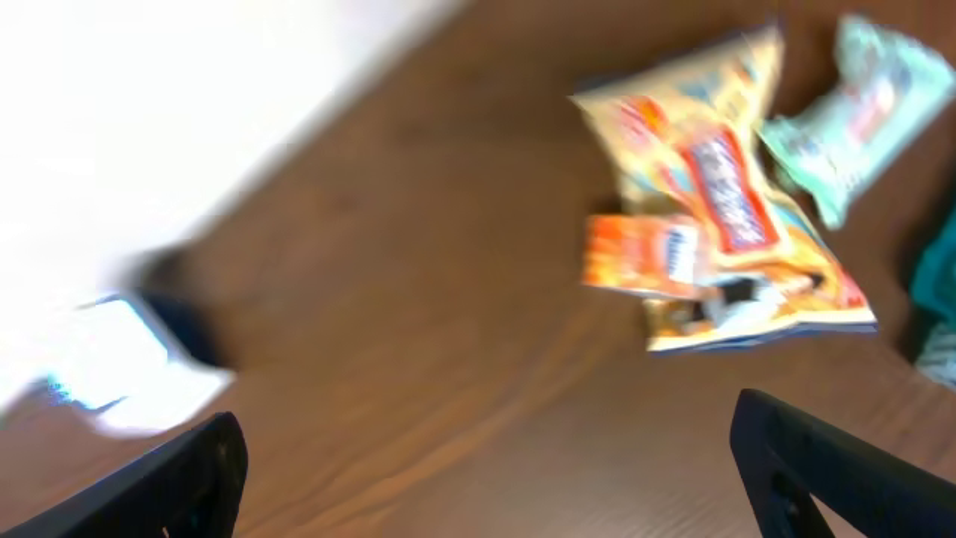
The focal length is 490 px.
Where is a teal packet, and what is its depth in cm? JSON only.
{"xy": [834, 147], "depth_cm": 31.3}
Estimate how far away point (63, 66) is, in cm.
30.6
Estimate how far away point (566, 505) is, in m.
0.35
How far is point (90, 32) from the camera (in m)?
0.30
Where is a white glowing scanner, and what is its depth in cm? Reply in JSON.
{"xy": [135, 372], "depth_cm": 40.8}
